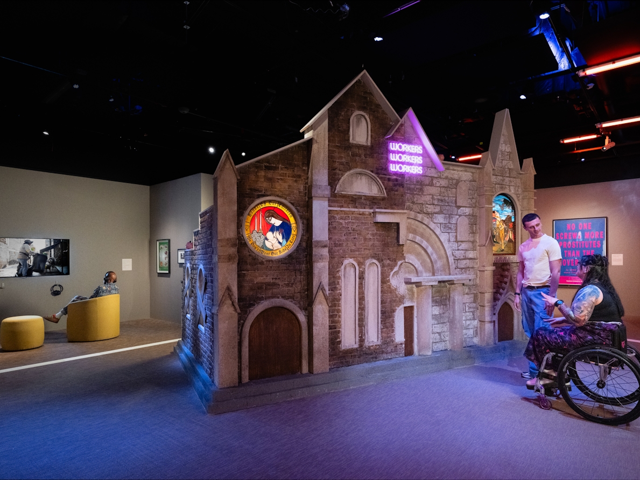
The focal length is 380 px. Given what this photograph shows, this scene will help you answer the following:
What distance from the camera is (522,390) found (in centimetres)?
570

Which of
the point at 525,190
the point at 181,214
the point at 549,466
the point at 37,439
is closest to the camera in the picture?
the point at 549,466

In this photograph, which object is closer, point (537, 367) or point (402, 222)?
point (537, 367)

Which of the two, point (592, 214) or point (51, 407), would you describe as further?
point (592, 214)

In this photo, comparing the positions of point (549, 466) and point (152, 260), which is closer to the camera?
point (549, 466)

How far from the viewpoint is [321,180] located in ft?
20.3

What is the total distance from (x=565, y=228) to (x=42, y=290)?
15.8m

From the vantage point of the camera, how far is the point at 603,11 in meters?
2.81

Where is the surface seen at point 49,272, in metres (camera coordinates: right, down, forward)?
(-7.45, 0.88, 10.69)

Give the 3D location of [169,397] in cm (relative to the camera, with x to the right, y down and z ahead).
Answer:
(-226, 238, 582)

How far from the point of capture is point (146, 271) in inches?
506

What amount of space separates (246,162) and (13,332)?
717cm

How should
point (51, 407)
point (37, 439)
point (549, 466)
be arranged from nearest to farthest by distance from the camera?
point (549, 466) < point (37, 439) < point (51, 407)

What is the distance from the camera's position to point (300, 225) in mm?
6144

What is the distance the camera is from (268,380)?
5.73m

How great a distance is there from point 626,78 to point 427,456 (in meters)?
8.16

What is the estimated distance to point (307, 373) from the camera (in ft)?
19.7

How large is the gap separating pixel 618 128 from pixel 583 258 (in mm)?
6116

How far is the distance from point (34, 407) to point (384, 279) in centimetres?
559

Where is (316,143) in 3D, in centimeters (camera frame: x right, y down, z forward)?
(-5, -156, 620)

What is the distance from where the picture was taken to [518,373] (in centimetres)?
658

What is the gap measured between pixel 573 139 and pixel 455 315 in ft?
20.4

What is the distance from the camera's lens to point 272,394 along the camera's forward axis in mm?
5555
